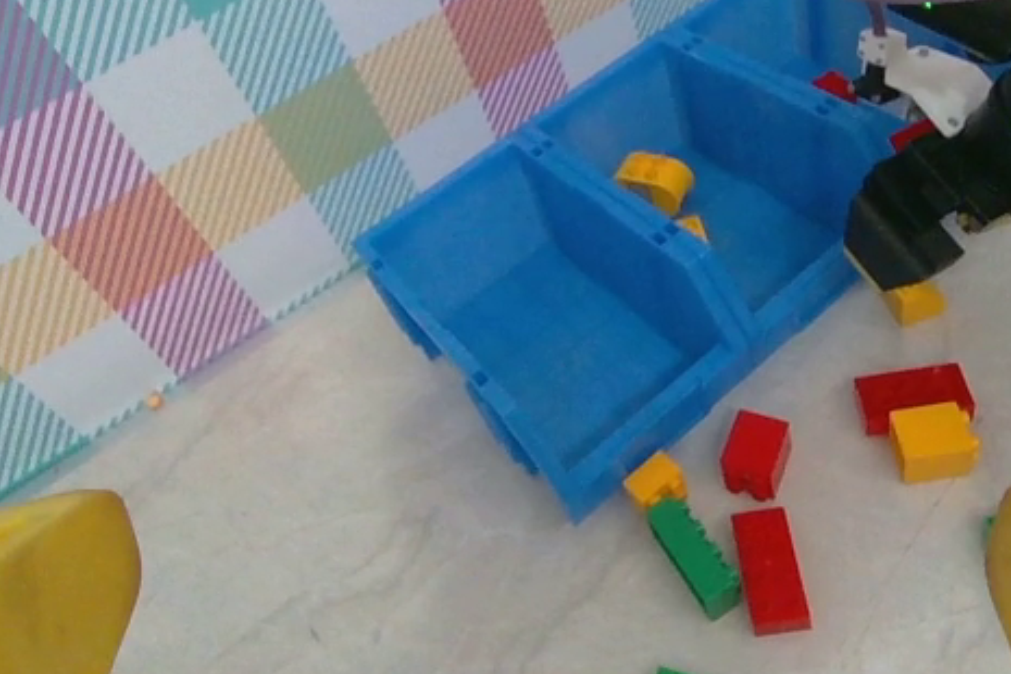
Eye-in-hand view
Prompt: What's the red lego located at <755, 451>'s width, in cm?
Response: 3.8 cm

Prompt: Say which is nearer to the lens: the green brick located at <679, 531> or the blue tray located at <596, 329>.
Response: the green brick

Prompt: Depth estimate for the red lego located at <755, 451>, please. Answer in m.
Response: 0.509 m

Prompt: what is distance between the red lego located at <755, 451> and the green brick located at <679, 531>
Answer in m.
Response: 0.066 m

